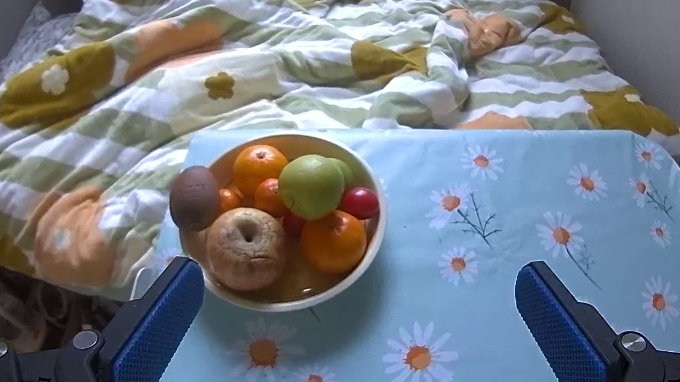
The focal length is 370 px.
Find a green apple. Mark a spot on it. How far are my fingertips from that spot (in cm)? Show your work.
Where the fingertips would meet: at (360, 252), depth ≈ 13.1 cm
Green apple: at (311, 186), depth ≈ 29.3 cm
Forward = object depth - fingertip depth = 29.3 - 13.1 = 16.2 cm
Right of the fingertips ≈ -3.9 cm
Down from the fingertips ≈ -1.0 cm
Straight-line distance = sqrt(forward^2 + right^2 + down^2) = sqrt(16.2^2 + (-3.9)^2 + (-1.0)^2) = 16.7 cm
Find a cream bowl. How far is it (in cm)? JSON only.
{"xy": [306, 288], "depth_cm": 31.3}
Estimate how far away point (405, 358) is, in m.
0.279
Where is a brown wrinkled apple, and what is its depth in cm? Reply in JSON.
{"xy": [245, 248], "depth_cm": 27.4}
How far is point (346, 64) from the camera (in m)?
0.797
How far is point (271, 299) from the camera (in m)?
0.297
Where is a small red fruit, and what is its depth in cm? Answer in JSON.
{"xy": [361, 203], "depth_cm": 33.3}
